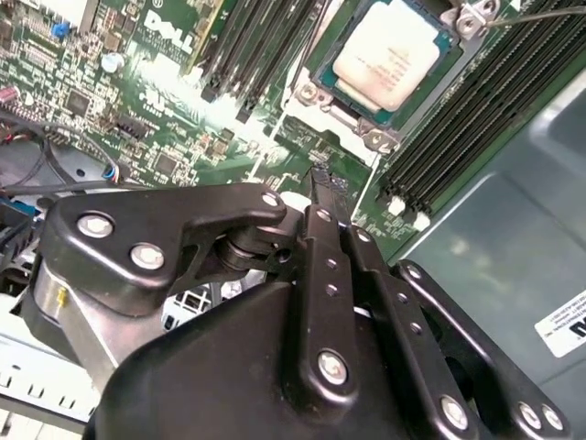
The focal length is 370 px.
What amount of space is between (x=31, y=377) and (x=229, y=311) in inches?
8.28

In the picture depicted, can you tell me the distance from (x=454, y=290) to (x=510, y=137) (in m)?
0.095

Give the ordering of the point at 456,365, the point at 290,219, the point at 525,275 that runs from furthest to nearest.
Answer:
the point at 525,275 → the point at 290,219 → the point at 456,365

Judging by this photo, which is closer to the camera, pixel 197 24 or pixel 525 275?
pixel 525 275

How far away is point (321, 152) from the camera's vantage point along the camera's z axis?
219 mm

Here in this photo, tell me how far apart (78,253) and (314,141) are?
168mm

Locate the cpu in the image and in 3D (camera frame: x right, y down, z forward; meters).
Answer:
(389, 50), at (0.049, -0.084, 0.180)

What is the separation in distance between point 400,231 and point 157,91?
175 mm

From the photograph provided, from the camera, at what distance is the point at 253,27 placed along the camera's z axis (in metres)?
0.181

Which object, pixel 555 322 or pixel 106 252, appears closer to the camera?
pixel 106 252

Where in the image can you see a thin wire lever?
(558,12)

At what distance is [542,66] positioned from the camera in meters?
0.188

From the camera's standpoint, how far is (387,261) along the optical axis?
26.0cm

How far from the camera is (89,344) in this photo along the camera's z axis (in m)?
0.067

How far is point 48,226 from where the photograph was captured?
67mm

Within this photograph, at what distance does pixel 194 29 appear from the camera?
18.6 centimetres

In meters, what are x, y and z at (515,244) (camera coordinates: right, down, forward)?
(0.110, 0.013, 0.176)

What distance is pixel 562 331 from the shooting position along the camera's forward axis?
138 mm

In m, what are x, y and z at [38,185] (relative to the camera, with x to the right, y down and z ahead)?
(-0.152, -0.020, 0.217)
